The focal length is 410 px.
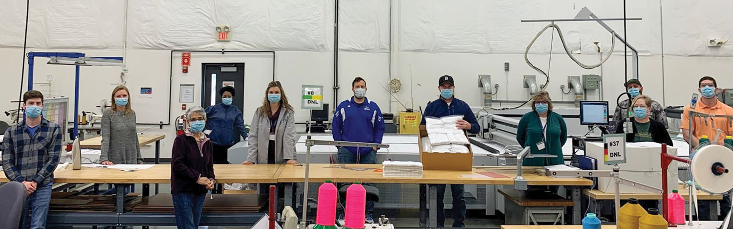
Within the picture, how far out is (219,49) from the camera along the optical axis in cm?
623

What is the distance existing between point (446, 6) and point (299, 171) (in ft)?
14.5

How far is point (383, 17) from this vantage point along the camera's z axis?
630 centimetres

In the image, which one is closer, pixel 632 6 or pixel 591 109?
pixel 591 109

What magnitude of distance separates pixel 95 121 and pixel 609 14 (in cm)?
792

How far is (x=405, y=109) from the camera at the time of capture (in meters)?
6.32

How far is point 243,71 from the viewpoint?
20.6ft

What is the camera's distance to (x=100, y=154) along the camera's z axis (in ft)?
10.7

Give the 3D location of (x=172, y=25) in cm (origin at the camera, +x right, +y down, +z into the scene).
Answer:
(-294, -135, 618)

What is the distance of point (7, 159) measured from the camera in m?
2.43

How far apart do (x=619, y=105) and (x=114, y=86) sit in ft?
21.6

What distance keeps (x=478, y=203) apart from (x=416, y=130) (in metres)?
2.12

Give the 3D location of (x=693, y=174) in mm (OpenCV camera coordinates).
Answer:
(1096, 202, 1365)

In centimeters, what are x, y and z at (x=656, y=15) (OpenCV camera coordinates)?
(449, -153, 630)

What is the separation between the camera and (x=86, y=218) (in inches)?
99.3

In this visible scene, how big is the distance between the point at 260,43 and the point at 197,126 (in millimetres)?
4020

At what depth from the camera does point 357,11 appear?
6254 mm

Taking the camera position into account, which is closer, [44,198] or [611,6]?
[44,198]

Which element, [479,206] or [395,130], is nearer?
[479,206]

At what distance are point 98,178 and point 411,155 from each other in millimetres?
2347

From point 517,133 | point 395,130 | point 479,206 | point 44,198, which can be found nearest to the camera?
point 44,198

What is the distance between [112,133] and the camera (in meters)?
3.38

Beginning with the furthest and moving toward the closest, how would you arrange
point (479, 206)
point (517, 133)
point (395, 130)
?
1. point (395, 130)
2. point (479, 206)
3. point (517, 133)
